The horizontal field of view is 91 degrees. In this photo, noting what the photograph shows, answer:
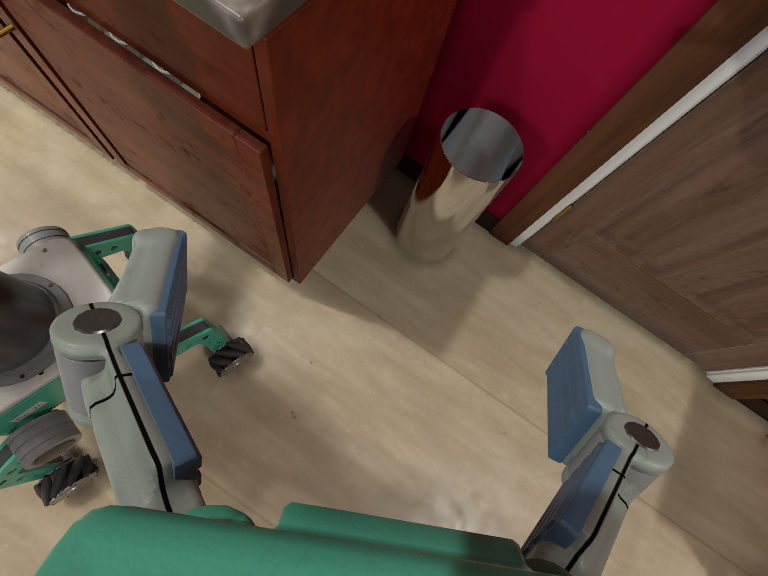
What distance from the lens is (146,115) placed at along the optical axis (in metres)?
0.665

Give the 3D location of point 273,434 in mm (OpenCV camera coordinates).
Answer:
(-303, 401, 1030)

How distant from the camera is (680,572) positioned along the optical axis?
110.3 cm

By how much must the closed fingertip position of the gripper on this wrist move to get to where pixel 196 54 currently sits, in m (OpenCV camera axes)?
(-0.223, -0.285, 0.321)

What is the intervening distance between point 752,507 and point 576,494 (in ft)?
5.697

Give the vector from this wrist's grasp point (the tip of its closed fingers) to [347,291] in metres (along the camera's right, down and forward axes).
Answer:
(-0.115, 0.004, 1.059)

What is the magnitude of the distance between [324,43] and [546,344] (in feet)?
3.653

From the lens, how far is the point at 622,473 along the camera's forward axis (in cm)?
7.8

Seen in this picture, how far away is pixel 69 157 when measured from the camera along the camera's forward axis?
1163mm

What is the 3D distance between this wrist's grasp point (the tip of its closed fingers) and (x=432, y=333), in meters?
1.085

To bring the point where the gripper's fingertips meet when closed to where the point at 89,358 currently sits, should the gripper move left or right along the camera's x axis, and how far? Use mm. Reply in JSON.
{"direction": "left", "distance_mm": 55}

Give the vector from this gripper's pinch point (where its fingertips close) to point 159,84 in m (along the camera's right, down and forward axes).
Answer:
(-0.312, -0.290, 0.396)

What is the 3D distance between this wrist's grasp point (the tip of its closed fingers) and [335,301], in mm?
1055

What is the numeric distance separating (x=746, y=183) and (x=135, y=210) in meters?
1.556

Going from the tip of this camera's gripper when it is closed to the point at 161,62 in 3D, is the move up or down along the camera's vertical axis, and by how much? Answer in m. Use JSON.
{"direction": "up", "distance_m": 0.316}

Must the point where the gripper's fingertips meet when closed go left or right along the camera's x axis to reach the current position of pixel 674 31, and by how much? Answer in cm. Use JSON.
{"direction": "right", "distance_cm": 49.6}

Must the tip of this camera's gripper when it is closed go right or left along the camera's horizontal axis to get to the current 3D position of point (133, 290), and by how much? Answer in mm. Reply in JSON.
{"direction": "left", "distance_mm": 57}

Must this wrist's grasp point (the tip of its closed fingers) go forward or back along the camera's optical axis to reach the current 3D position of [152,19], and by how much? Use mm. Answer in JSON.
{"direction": "forward", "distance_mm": 314}

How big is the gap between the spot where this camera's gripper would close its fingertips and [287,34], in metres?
0.381

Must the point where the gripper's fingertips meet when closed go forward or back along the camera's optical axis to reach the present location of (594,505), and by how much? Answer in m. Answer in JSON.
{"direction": "back", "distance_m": 0.057}
